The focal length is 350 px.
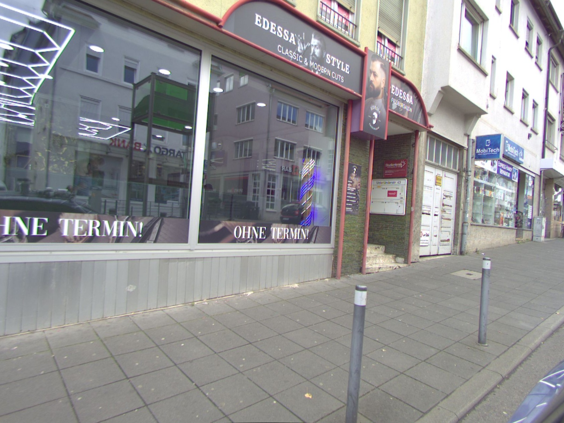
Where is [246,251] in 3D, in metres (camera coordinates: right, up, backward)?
(-0.52, -0.56, -5.09)

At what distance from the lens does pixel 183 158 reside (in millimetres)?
11785

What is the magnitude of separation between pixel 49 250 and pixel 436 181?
8820 mm

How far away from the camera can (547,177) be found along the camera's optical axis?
1856 centimetres

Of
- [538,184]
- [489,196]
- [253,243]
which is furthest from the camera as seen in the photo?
[538,184]

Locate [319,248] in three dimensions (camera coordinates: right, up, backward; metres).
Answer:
(0.64, -0.62, -6.15)

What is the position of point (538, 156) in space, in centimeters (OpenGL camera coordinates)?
(1119, 232, -1568)

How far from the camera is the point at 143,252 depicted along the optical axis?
407 centimetres

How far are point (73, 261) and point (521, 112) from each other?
1589 centimetres

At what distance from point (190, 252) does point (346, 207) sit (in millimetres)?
3251

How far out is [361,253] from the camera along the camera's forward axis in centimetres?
707

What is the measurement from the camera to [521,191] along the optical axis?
16667mm

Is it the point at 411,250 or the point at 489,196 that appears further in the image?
the point at 489,196

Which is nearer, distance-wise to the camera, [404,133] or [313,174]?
[313,174]

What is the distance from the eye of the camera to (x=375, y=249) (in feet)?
27.2

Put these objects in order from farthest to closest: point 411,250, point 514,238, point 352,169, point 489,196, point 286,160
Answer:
point 286,160 > point 514,238 > point 489,196 > point 411,250 > point 352,169

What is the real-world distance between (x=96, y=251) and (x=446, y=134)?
28.7ft

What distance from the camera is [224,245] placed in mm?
4830

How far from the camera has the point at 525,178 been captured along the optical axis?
1623 cm

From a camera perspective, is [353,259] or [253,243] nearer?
[253,243]

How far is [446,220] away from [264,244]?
22.1 ft

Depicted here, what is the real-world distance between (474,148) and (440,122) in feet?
7.92

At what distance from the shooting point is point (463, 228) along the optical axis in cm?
1034
